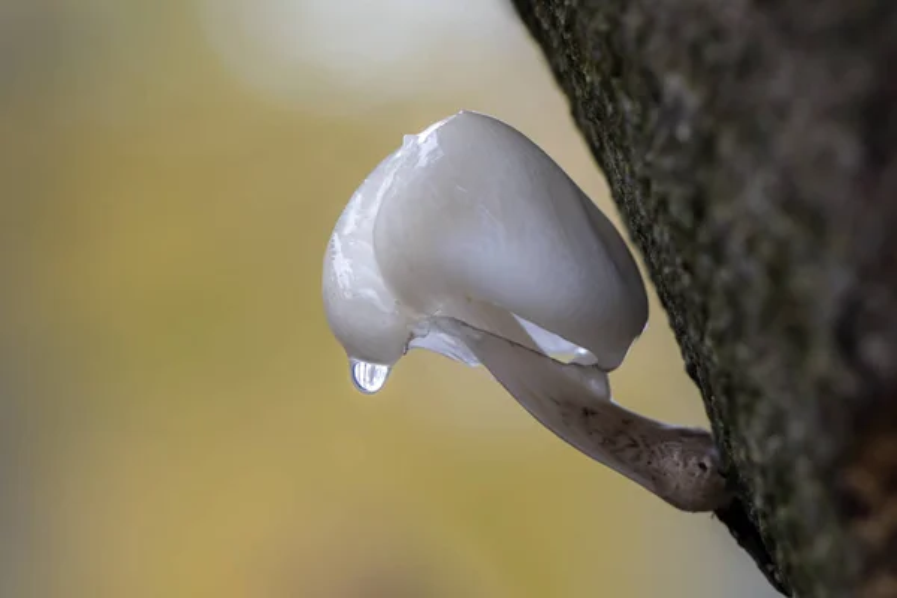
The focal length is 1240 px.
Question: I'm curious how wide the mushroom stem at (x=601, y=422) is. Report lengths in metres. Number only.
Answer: 0.005

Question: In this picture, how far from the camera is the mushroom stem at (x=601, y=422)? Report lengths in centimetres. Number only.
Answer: 10.8

